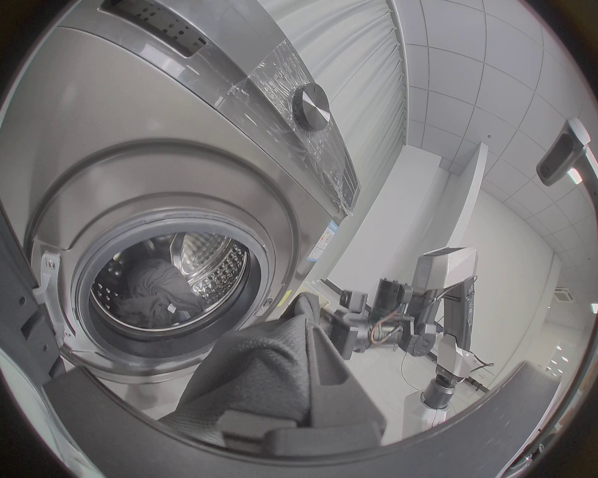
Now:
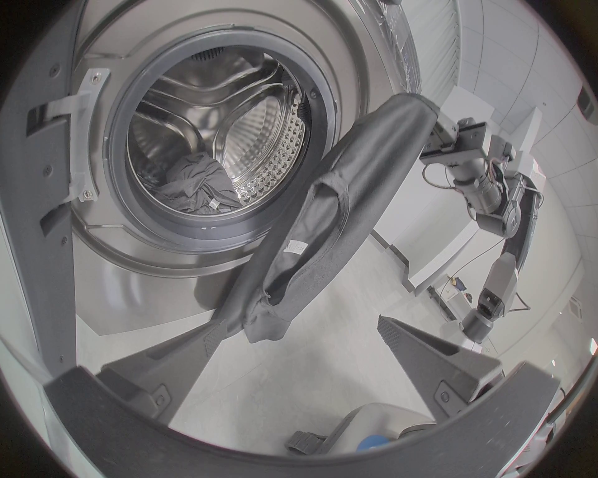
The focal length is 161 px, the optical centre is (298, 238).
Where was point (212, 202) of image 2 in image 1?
[170, 306]
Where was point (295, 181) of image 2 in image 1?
[241, 298]
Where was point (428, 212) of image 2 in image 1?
[393, 266]
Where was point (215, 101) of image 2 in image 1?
hidden
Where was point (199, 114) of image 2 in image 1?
hidden
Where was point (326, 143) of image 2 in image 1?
[262, 274]
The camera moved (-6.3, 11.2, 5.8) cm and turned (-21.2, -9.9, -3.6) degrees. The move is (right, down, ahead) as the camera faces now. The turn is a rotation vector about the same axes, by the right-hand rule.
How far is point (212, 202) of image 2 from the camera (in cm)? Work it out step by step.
Same point in image 1: (170, 306)
Lens distortion: too large to triangulate
Estimated depth ≈ 38.6 cm
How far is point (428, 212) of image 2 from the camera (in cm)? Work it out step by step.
Same point in image 1: (393, 266)
Lens distortion: too large to triangulate
Estimated depth ≈ 188.3 cm
